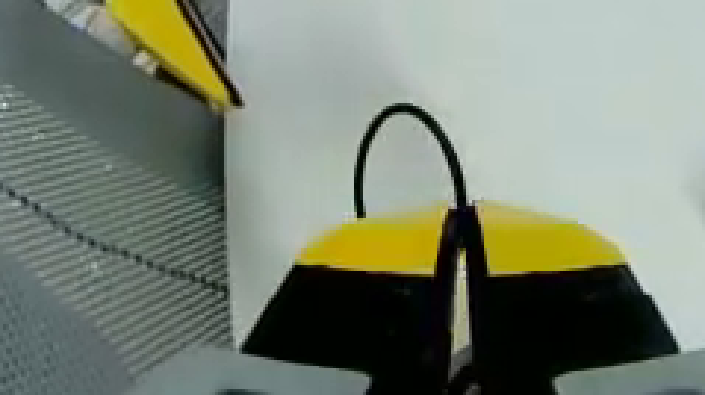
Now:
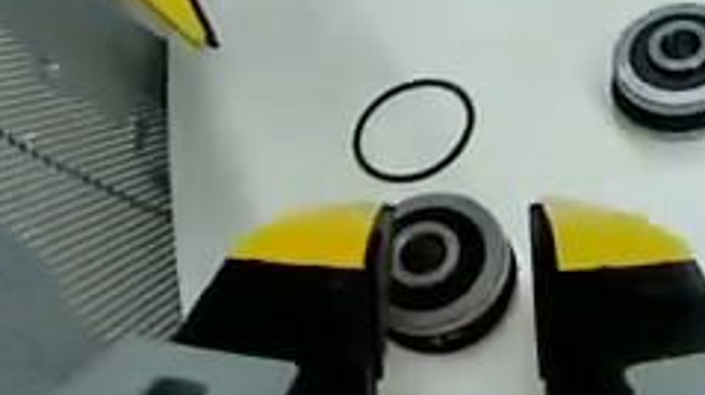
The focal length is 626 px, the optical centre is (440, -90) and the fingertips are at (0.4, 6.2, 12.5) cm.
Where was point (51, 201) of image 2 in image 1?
[104, 283]
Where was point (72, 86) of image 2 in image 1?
[118, 163]
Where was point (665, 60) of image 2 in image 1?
out of view
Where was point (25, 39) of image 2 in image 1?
[65, 117]
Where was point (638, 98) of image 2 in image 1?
out of view
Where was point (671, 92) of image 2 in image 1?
out of view
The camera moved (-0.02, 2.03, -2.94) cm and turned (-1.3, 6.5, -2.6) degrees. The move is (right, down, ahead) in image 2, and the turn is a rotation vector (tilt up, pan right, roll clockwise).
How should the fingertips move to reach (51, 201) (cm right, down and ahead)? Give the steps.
Match in image 1: (104, 283)
Lens distortion: too large to triangulate
Estimated depth ≈ 18.4 cm
Right of the camera ≈ -14.7 cm
Down from the camera ≈ 11.0 cm
Offset = (right, down, depth) - fingertips = (-14.7, 11.0, 18.4) - (0.4, 6.2, 12.5) = (-15.1, 4.8, 5.9) cm
Between the fingers? no
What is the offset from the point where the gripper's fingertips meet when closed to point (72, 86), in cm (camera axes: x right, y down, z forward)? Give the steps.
Match in image 1: (118, 163)
Lens distortion: too large to triangulate
Estimated depth ≈ 23.4 cm
Right of the camera ≈ -16.3 cm
Down from the camera ≈ 7.8 cm
Offset = (right, down, depth) - fingertips = (-16.3, 7.8, 23.4) - (0.4, 6.2, 12.5) = (-16.7, 1.6, 10.9) cm
Between the fingers? no
